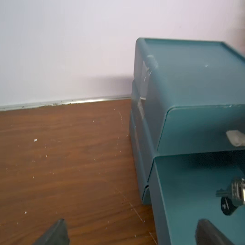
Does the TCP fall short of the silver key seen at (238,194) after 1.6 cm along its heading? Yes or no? yes
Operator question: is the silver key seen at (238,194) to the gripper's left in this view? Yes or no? no
